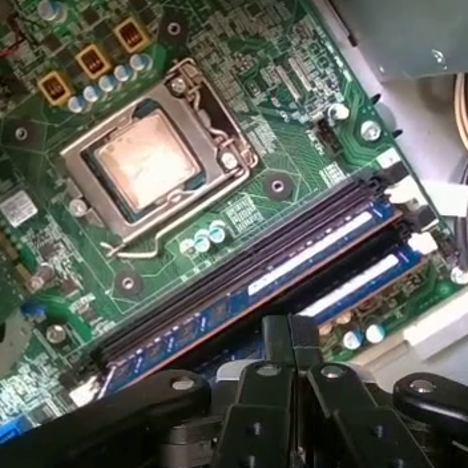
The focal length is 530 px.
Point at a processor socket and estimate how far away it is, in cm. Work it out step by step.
Pixel: (172, 152)
Endpoints: (88, 202), (227, 112)
Size in pixels = √((227 - 88)² + (202 - 112)²) = 166 px
Actual size ≈ 6.7 cm
Distance = focal length × actual size / size in pixels = 530 × 6.7 / 166 = 21.4 cm
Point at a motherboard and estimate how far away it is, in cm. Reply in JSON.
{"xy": [104, 136], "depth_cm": 20.8}
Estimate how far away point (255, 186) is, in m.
0.215
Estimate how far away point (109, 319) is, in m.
0.223
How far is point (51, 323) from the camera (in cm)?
22.4
